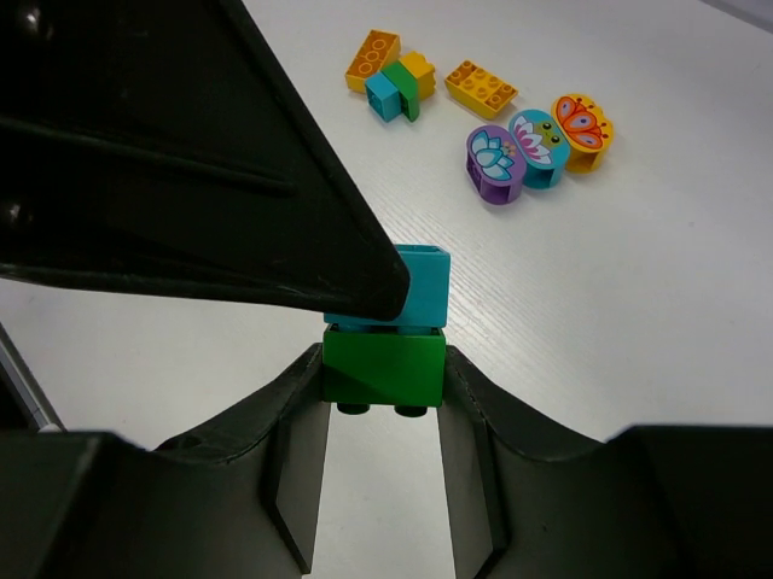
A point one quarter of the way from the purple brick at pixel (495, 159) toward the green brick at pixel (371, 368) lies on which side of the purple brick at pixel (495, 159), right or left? left
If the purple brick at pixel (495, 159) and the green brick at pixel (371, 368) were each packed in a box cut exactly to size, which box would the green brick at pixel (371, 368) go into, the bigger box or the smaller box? the smaller box
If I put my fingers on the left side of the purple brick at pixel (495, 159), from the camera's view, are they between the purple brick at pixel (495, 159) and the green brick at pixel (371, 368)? yes
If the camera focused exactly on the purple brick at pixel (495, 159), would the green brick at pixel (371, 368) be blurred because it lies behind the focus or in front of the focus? in front of the focus
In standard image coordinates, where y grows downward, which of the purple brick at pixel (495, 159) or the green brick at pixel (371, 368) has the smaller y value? the purple brick
